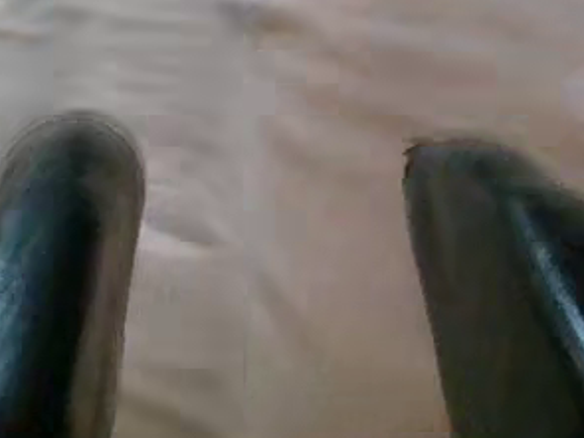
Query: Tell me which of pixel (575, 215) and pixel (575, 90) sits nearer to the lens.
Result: Pixel (575, 215) is closer to the camera.
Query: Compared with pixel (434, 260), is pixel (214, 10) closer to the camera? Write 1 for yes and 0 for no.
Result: 0
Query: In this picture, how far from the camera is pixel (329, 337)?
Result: 276 mm or so.
